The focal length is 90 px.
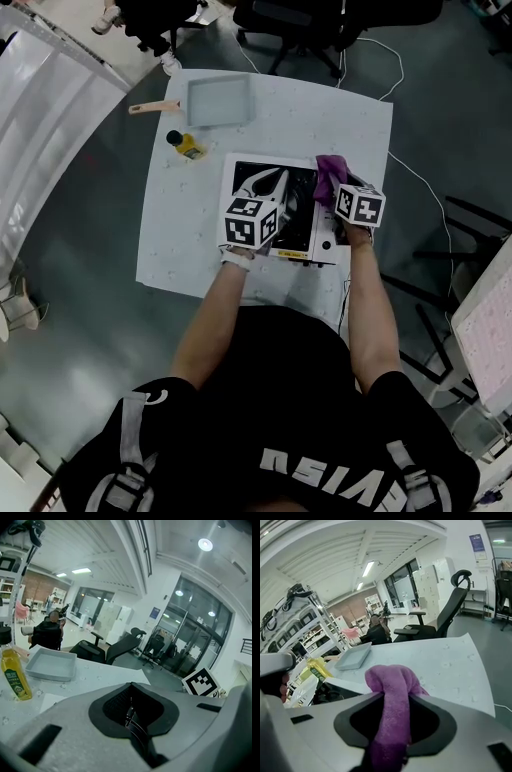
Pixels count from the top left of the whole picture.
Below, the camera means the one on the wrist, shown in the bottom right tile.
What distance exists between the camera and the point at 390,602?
5540 millimetres

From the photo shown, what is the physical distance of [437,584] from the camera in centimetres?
189.5

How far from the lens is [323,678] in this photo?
32.4 cm

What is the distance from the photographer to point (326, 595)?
3.854 meters

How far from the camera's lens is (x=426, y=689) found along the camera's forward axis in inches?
6.80

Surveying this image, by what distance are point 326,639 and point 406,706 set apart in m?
2.103

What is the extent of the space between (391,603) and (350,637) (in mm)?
3579

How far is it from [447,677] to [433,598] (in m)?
2.948

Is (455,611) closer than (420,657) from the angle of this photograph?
No

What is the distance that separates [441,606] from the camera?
2153 millimetres

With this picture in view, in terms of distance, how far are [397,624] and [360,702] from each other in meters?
3.806

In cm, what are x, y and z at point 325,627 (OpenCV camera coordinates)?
(-82.6, -25.9, 105.4)

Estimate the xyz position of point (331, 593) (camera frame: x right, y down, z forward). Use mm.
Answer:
(-2953, -2814, 3962)

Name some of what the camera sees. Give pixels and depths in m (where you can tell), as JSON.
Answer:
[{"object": "purple cloth", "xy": [390, 685], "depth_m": 0.087}, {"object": "white table", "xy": [451, 661], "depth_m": 0.196}, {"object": "portable stove", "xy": [330, 694]}, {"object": "office chair", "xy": [454, 598]}, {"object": "yellow bottle", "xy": [318, 667], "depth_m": 0.308}, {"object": "grey tray", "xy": [353, 655], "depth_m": 0.497}]

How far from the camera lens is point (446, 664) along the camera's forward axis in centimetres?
20.0

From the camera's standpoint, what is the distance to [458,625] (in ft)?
5.111

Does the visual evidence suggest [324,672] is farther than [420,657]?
Yes

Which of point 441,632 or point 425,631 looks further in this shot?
point 425,631
